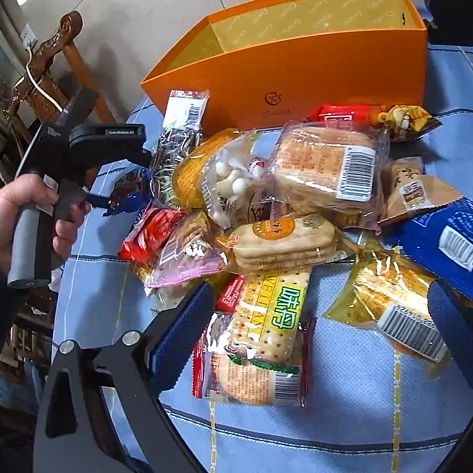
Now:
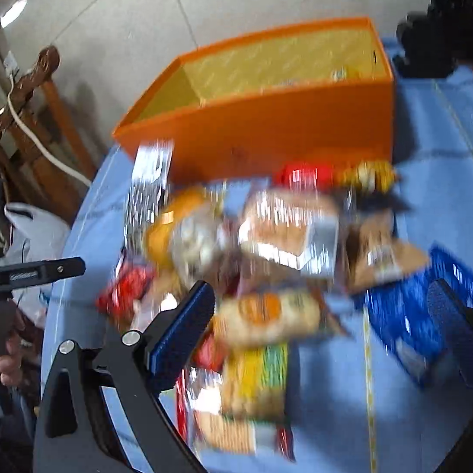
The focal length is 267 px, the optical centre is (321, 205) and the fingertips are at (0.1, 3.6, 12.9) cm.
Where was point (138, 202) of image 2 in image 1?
[168, 144]
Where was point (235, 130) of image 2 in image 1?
[269, 74]
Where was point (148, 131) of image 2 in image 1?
[178, 80]
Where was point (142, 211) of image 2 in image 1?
[171, 154]
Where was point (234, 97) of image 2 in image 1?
[268, 44]
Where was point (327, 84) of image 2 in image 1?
[362, 32]
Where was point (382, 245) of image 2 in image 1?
[414, 181]
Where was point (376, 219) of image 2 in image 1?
[407, 161]
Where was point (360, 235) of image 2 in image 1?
[392, 172]
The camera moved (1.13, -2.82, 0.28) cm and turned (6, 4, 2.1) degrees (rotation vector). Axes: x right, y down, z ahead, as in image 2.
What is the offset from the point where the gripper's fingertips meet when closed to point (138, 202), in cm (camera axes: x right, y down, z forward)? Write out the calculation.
In image 1: (168, 144)
Lens distortion: too large to triangulate
Estimated depth ≈ 24.5 cm
Right of the camera ≈ -20.3 cm
Down from the camera ≈ -0.4 cm
From the fingertips = (right, down, depth) - fingertips = (-20.3, -0.4, 24.5) - (0.1, 3.6, 12.9) = (-20.4, -4.0, 11.6) cm
Between the fingers? no
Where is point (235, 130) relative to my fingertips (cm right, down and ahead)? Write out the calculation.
In image 1: (269, 74)
Lens distortion: too large to triangulate
Estimated depth ≈ 25.0 cm
Right of the camera ≈ -8.6 cm
Down from the camera ≈ -7.6 cm
From the fingertips = (right, down, depth) - fingertips = (-8.6, -7.6, 25.0) - (0.1, 3.6, 12.9) = (-8.7, -11.2, 12.1) cm
Between the fingers? no
